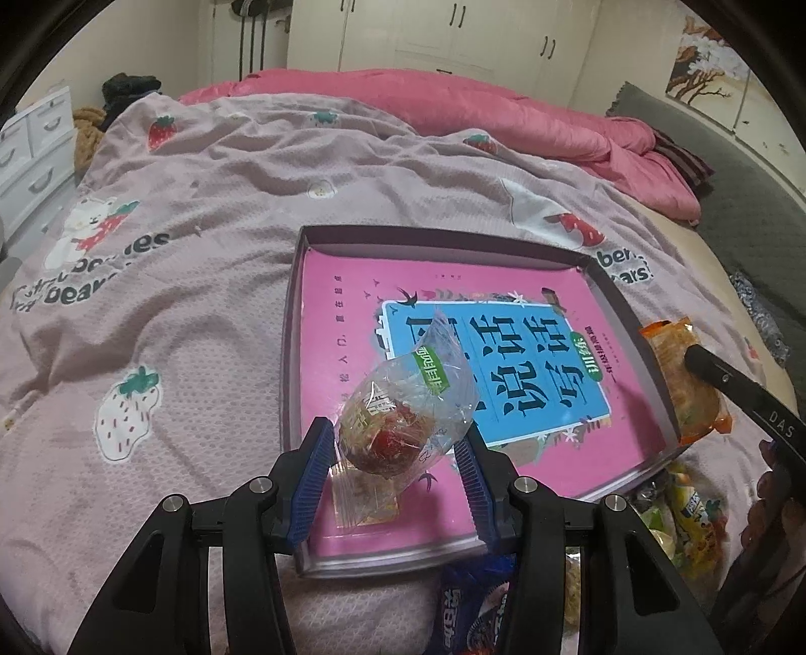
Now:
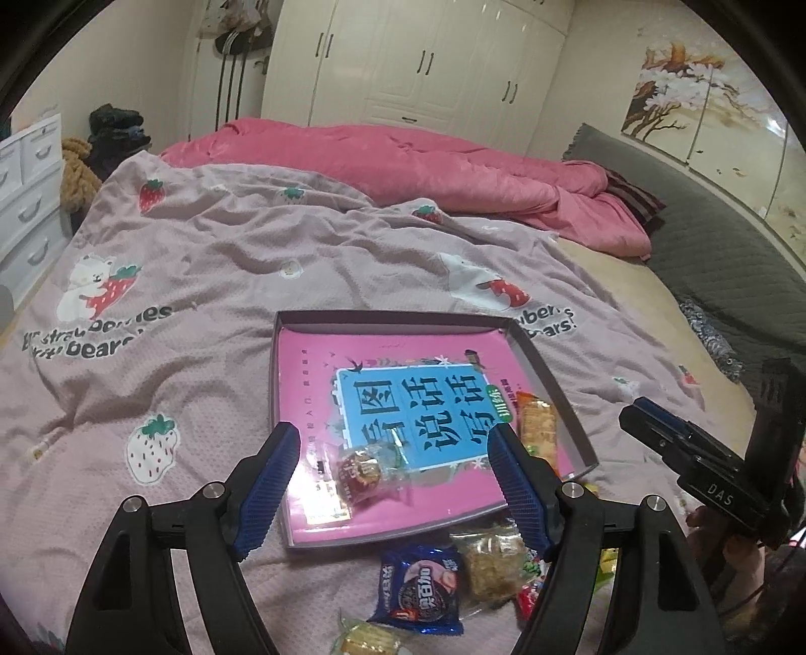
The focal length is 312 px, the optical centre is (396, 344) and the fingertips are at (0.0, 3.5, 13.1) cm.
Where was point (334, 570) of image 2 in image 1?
[373, 599]
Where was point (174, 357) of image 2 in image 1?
[160, 289]
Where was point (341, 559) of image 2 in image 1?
[385, 582]
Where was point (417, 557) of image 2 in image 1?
[499, 577]
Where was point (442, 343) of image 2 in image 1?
[512, 277]
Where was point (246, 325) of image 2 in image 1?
[261, 248]
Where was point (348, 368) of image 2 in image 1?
[398, 300]
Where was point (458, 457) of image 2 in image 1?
[547, 426]
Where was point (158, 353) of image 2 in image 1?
[144, 288]
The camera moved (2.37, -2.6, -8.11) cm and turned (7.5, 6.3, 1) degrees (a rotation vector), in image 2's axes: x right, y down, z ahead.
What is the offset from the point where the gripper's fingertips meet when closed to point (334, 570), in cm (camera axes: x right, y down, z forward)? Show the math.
In image 1: (373, 599)
Lens distortion: large, but it mostly cancels out here
Without the rotation = (373, 599) rotated by (-7.5, -6.3, -1) degrees = (338, 681)
Parallax in y = 681 - 570 = 111 px
Pixels from centre = 681 - 344 = 337 px
Depth = (focal length * move down - pixels from centre * move ahead) / parallax = (312 * (-2.6) - 337 * (-8.11)) / 111 = (-811.2 - (-2733.07)) / 111 = 1921.87 / 111 = 17.3 cm
Right of the camera ≈ -4.4 cm
Down from the camera ≈ 15.7 cm
Offset = (right, down, depth) - fingertips = (-4.4, 15.7, 17.3) - (0.0, 3.5, 13.1) = (-4.4, 12.2, 4.2) cm
If I closed now, would that point be between the fingertips? no
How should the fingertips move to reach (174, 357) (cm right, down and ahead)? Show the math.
In image 1: (160, 289)
Lens distortion: large, but it mostly cancels out here
Without the rotation = (160, 289) rotated by (-7.5, -6.3, -1) degrees = (104, 332)
Parallax in x = 104 - 174 = -70 px
Pixels from centre = 104 - 396 = -292 px
Depth = (focal length * move right - pixels from centre * move ahead) / parallax = (312 * 2.37 - (-292) * (-8.11)) / (-70) = (739.44 - 2368.12) / (-70) = -1628.68 / (-70) = 23.3 cm
Right of the camera ≈ -20.5 cm
Down from the camera ≈ 1.1 cm
Offset = (right, down, depth) - fingertips = (-20.5, 1.1, 23.3) - (0.0, 3.5, 13.1) = (-20.5, -2.4, 10.2) cm
If I closed now, would that point be between the fingertips? no
